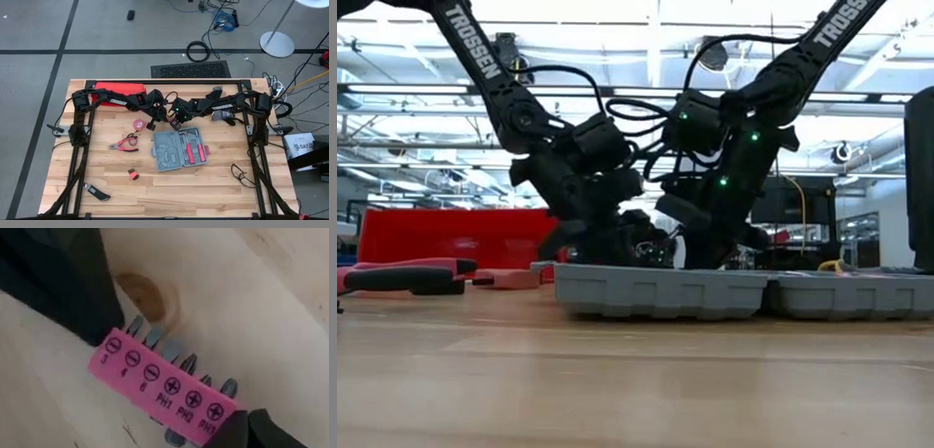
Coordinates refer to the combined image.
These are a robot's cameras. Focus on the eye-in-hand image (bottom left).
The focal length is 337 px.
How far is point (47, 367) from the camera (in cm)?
11.9
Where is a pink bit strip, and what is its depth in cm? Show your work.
Location: (166, 393)
Edge pixels: (145, 412), (174, 366)
Size in the image = √((174 − 145)² + (412 − 366)²) = 54 px
Physical size ≈ 1.5 cm
Distance = focal length × physical size / size in the image = 337 × 1.5 / 54 = 9.4 cm
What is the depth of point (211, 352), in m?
0.111
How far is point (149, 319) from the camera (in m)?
0.116
